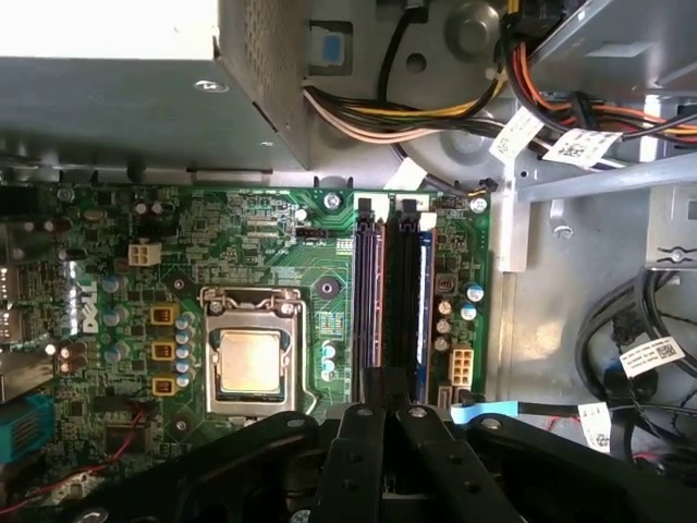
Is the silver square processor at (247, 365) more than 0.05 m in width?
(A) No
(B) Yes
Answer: A
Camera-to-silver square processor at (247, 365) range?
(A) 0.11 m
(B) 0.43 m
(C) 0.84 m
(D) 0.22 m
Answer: D
